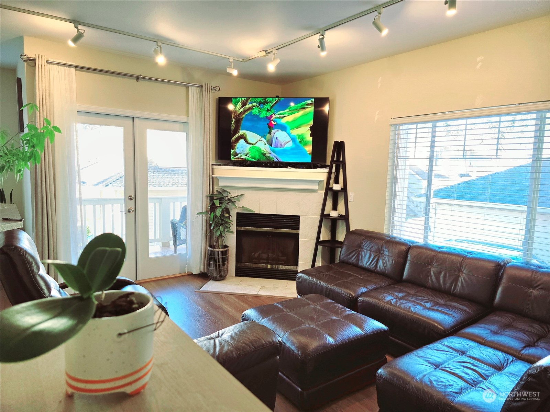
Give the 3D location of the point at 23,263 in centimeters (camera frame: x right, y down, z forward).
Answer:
(-121, 27, 162)

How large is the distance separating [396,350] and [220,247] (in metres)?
2.64

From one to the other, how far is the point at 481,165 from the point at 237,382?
318 centimetres

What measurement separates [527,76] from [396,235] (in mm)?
1893

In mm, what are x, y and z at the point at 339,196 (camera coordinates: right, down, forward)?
(847, -120, 4418)

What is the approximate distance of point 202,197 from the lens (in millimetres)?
4559

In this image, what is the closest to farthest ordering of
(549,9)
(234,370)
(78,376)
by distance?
(78,376)
(234,370)
(549,9)

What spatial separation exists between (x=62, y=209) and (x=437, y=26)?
4.06 meters

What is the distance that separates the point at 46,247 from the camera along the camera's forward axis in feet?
11.5

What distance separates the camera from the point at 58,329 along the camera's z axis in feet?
1.84

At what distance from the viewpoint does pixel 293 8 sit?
263cm

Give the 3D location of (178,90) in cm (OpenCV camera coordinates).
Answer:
(-126, -150, 438)

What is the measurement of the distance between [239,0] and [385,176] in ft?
7.73

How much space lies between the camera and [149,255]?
441cm

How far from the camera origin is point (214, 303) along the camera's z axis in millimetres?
3725

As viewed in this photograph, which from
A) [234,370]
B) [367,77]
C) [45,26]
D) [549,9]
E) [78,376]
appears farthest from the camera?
[367,77]

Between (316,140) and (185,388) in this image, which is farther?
(316,140)

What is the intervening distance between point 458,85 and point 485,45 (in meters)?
0.37

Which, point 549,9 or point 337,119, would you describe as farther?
point 337,119

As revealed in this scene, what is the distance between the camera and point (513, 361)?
1.86 metres

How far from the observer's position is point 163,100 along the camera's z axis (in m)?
4.27

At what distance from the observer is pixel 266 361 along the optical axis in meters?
1.82

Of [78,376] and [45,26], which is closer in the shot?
[78,376]
